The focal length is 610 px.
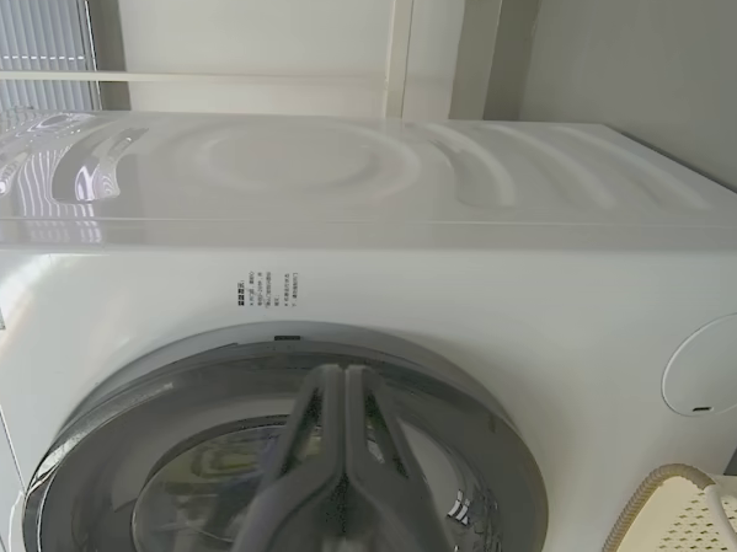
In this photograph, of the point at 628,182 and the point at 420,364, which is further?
the point at 628,182

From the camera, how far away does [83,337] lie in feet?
1.455

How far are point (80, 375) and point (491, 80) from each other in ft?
2.674

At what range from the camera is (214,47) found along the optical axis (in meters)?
1.060

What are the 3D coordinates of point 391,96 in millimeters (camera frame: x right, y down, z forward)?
(40, -317, 1077)

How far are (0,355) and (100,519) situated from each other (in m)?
0.179

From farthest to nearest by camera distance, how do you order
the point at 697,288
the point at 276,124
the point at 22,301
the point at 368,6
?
1. the point at 368,6
2. the point at 276,124
3. the point at 697,288
4. the point at 22,301

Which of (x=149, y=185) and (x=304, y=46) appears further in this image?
(x=304, y=46)

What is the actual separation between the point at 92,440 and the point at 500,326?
1.080 feet

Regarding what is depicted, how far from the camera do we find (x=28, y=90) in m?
1.061

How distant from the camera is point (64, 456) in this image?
456 mm

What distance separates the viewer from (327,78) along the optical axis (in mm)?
1105

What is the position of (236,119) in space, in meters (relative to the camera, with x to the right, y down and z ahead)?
(-0.155, -0.184, 0.706)

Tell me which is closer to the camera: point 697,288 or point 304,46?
point 697,288

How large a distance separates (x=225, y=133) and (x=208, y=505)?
1.262 feet

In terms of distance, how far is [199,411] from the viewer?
45.4 cm

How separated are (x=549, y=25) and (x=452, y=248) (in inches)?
30.40

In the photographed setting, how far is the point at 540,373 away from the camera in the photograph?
513 millimetres

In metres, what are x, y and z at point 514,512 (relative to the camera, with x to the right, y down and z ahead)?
(0.123, 0.200, 0.520)

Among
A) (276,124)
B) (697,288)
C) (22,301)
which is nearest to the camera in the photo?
(22,301)

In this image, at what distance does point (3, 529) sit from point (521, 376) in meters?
0.489

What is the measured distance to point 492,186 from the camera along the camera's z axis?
22.11 inches

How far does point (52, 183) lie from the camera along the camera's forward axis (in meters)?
0.508
